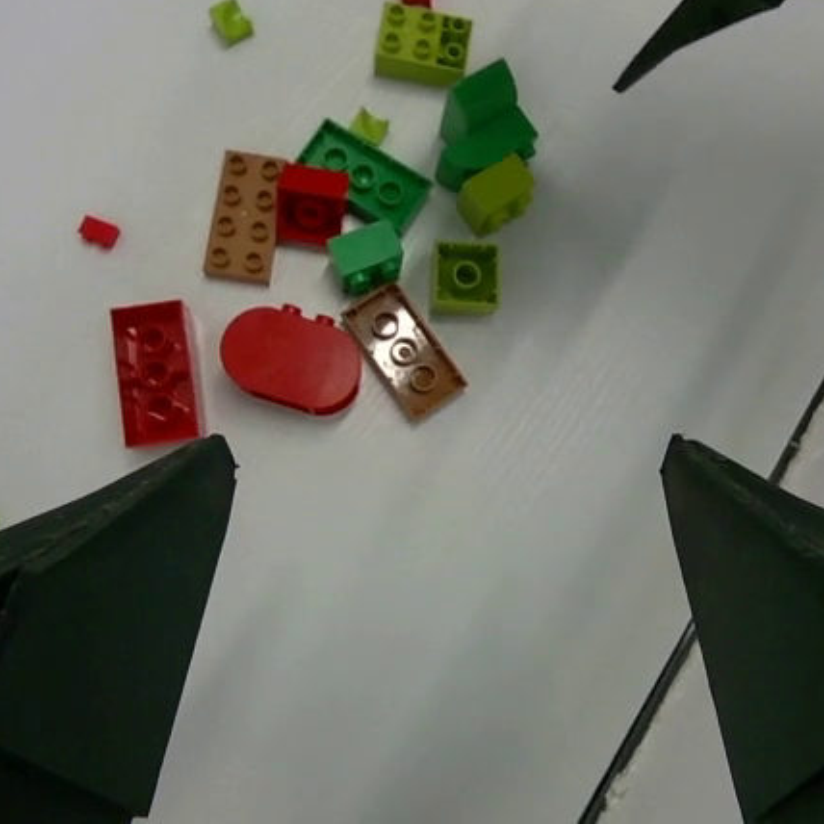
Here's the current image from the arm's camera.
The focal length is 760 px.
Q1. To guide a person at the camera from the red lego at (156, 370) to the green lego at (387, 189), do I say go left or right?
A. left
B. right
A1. B

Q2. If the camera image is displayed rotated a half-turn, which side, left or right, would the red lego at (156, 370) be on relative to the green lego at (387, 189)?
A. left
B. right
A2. B

